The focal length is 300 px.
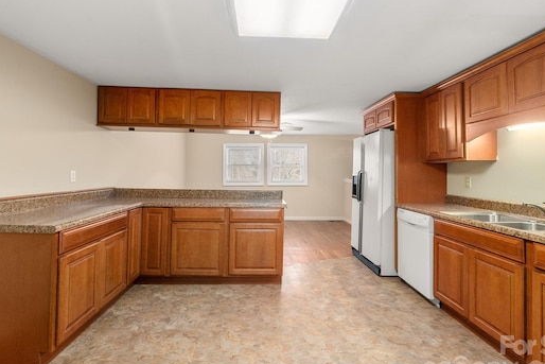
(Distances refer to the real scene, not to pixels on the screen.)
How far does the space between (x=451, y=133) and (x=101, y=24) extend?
10.2 feet

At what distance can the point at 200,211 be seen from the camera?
10.5 feet

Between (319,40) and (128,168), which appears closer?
(319,40)

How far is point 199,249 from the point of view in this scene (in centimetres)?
324

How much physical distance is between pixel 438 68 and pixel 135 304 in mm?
3482

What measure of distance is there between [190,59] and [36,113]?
4.32 feet

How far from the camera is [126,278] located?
2.89m

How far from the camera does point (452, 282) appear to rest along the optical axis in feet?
8.25

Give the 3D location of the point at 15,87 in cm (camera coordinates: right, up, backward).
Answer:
(-191, 70, -220)

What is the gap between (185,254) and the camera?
127 inches

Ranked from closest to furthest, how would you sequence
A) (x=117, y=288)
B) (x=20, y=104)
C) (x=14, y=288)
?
(x=14, y=288)
(x=20, y=104)
(x=117, y=288)

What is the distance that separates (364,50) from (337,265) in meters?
2.70

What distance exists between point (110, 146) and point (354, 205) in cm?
333

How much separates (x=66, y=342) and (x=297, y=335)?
161cm

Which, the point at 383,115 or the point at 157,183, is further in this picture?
the point at 157,183

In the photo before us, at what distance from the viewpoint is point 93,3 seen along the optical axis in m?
1.69

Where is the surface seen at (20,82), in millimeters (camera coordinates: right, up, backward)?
(-1912, 758, -2249)

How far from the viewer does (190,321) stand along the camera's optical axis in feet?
8.16

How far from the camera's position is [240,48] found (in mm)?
2302

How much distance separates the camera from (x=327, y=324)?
8.07 feet

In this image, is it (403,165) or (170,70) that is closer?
(170,70)

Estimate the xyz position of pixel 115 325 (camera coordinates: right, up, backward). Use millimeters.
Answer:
(-1236, -1119, -2398)

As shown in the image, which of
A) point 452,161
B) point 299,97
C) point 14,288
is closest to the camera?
point 14,288
